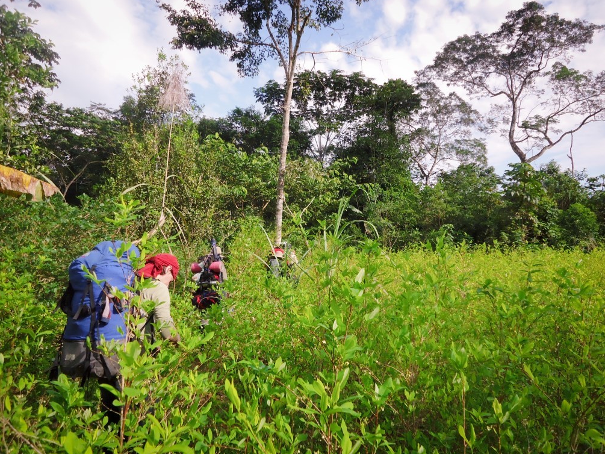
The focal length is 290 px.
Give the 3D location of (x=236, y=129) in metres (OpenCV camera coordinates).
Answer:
(-3.89, -5.80, 17.34)

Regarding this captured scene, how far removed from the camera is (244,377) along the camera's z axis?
3.99 feet

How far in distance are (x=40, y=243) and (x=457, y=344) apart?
4192 millimetres

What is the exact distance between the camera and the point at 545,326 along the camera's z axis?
1.79 meters

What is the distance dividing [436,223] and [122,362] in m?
11.9

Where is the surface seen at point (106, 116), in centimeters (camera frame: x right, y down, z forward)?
(-1262, -713, 1884)

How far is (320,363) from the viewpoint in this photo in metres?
1.42

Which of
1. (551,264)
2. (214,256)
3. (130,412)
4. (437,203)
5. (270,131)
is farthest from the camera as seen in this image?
(270,131)

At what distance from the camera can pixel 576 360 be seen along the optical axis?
1555mm

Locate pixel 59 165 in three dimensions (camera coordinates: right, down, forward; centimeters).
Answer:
(-1413, -356, 1698)

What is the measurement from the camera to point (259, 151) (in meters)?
9.90

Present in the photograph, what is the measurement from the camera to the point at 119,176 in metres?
7.00

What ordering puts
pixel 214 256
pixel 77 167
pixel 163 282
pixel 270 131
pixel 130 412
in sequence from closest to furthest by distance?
pixel 130 412 < pixel 163 282 < pixel 214 256 < pixel 270 131 < pixel 77 167

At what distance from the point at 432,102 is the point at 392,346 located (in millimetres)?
20198

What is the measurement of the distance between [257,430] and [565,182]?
568 inches

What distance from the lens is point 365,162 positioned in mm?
13386

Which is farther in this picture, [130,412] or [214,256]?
[214,256]

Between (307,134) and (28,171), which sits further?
(307,134)

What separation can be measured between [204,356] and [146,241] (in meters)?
0.58

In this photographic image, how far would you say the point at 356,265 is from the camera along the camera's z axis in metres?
2.02

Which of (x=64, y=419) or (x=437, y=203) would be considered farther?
(x=437, y=203)

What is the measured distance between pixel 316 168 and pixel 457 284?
28.2ft

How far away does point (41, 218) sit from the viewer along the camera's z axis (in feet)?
11.5
